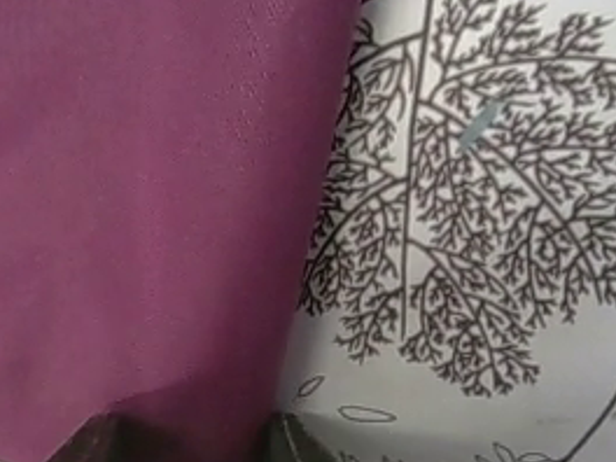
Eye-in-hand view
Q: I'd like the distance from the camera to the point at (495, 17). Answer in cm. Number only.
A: 11.6
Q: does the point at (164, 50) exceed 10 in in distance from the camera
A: No.
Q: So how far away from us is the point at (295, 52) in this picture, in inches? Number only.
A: 4.6
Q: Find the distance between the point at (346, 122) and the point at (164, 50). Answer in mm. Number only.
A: 26
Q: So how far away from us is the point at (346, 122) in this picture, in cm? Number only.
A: 12.7
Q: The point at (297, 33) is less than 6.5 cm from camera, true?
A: No.
